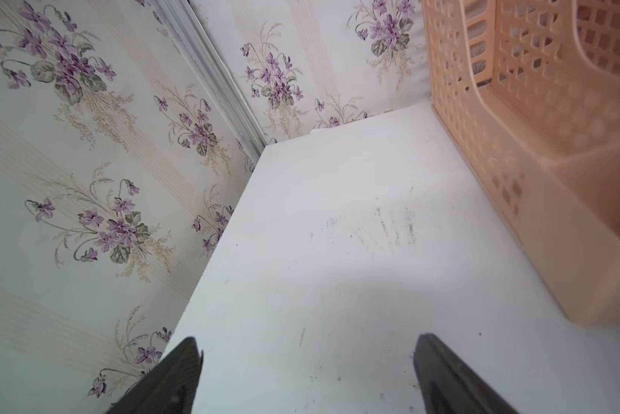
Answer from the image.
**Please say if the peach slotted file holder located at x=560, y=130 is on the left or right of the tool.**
The peach slotted file holder located at x=560, y=130? right.

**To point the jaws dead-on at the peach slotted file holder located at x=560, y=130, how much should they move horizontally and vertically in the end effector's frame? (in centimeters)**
It's 25.5 centimeters right and 3.4 centimeters up.

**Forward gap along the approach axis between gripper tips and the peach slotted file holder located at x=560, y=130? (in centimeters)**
19.8 centimeters ahead.

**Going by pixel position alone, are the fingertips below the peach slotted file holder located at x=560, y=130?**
Yes.

